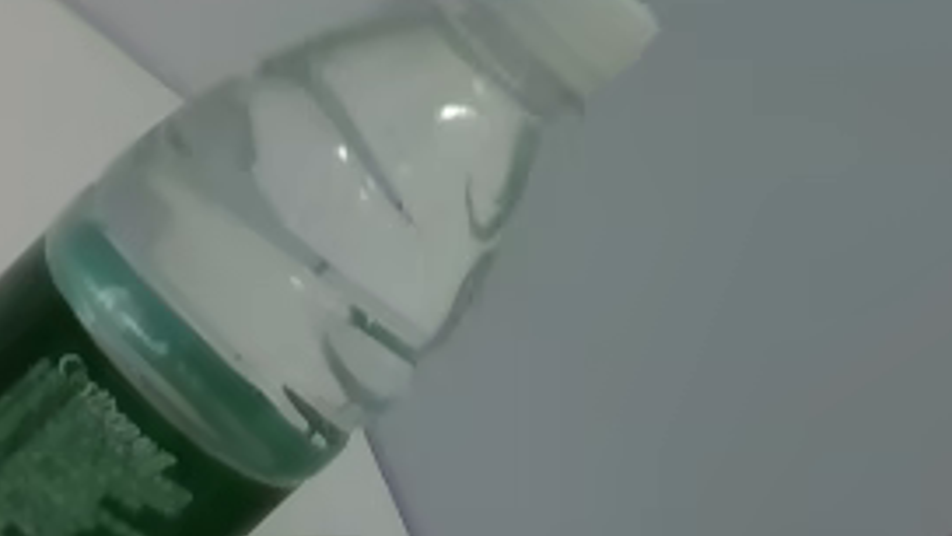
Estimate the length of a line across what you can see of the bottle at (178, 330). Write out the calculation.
Physical size ≈ 5.7 cm
Edge pixels: (68, 212), (312, 472)
Apparent size = √((312 − 68)² + (472 − 212)²) = 357 px
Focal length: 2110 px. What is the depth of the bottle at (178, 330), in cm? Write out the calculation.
Depth = focal length × physical size / apparent size = 2110 × 5.7 / 357 = 33.7 cm
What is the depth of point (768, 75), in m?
0.677
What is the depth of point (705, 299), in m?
0.636
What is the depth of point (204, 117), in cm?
33.7
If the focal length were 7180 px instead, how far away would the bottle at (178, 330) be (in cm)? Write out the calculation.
Depth = focal length × physical size / apparent size = 7180 × 5.7 / 357 = 114.6 cm
